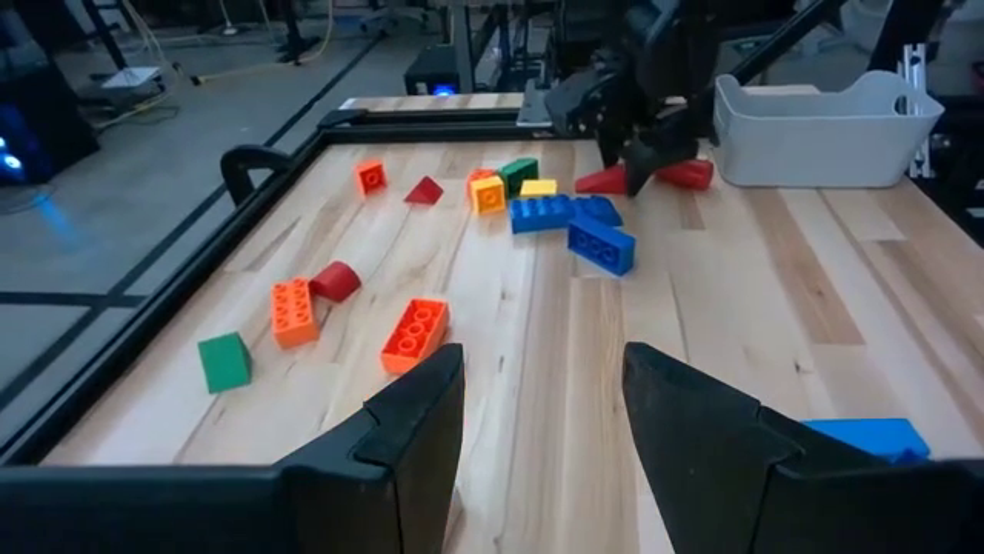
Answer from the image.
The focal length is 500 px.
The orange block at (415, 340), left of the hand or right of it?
My answer: left.
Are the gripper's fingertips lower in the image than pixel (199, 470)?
No.
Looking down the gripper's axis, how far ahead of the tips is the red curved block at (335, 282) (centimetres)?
It's 32.5 cm.
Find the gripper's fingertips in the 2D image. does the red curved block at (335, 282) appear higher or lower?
The red curved block at (335, 282) is higher in the 2D image.
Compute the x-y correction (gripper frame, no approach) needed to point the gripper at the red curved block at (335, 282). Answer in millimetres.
Move the gripper 156 mm to the left and 99 mm down.
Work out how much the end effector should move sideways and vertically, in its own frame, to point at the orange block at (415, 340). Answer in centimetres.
To line the gripper up with the orange block at (415, 340) in its own frame, it should move 7.2 cm to the left and 11.6 cm down.
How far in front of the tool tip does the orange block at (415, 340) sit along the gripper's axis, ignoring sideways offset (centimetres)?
Close to 24.3 cm.
